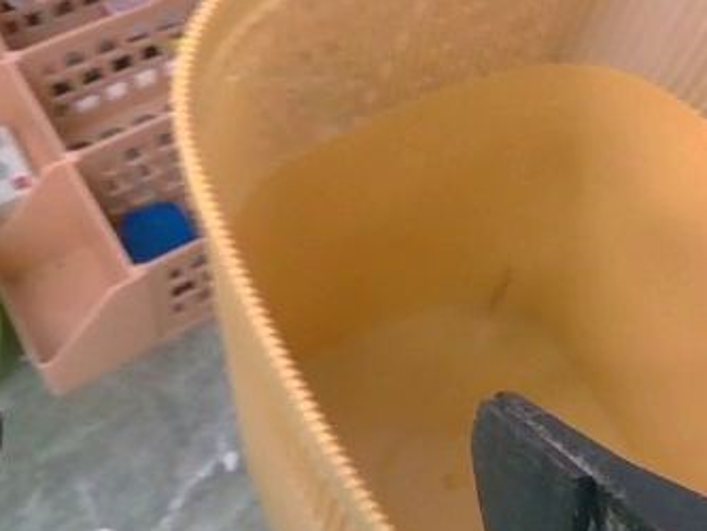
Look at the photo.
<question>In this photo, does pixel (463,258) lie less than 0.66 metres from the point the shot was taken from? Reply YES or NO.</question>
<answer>YES</answer>
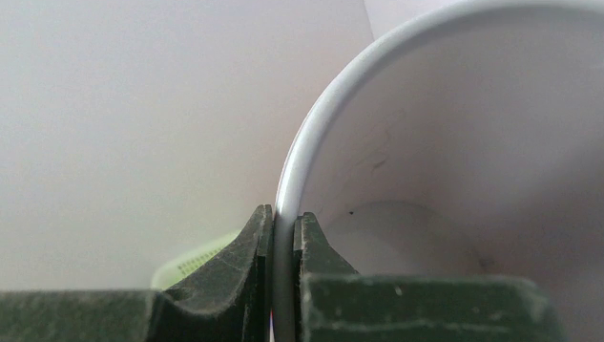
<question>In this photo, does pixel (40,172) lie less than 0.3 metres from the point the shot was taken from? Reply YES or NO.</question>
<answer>NO</answer>
